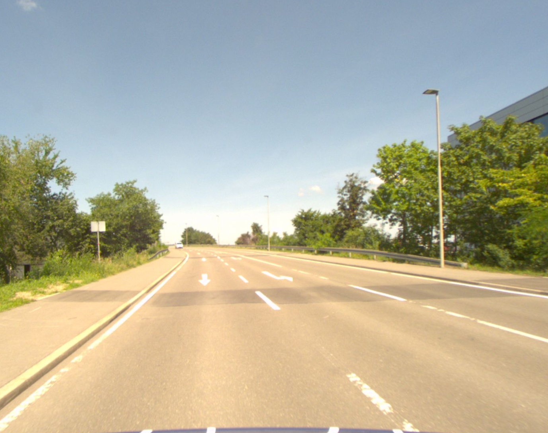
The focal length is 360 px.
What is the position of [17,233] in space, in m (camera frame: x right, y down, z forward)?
(-12.37, 0.79, 15.61)

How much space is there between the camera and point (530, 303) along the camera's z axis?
9.80 m

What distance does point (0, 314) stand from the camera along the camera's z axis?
7.01 metres

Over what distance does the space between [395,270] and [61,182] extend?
17.0m

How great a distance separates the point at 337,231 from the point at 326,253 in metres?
4.02

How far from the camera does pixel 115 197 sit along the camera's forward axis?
3979 cm

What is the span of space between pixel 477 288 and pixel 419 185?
11470 mm

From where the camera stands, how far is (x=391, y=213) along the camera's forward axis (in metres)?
27.2

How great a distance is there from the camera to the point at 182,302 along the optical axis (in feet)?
33.3

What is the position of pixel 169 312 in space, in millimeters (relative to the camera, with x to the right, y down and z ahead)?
(-2608, 2385, 8506)

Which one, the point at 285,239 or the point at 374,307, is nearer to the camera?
the point at 374,307

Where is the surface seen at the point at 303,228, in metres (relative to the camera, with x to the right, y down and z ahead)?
(3.10, 1.54, 44.59)

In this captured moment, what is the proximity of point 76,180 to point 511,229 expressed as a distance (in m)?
20.3

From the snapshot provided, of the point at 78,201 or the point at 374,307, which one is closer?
the point at 374,307

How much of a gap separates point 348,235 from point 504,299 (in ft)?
73.6

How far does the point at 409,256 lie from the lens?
2283cm

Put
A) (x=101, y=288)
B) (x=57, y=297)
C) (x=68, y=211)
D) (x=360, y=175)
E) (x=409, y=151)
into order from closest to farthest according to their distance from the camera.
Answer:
(x=57, y=297) < (x=101, y=288) < (x=68, y=211) < (x=409, y=151) < (x=360, y=175)

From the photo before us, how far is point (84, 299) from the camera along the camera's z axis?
9.67m

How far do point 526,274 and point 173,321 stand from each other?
1382cm

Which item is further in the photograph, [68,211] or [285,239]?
[285,239]

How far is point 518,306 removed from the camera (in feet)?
30.4

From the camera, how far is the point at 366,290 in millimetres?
12390

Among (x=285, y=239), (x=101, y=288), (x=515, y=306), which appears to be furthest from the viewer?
(x=285, y=239)
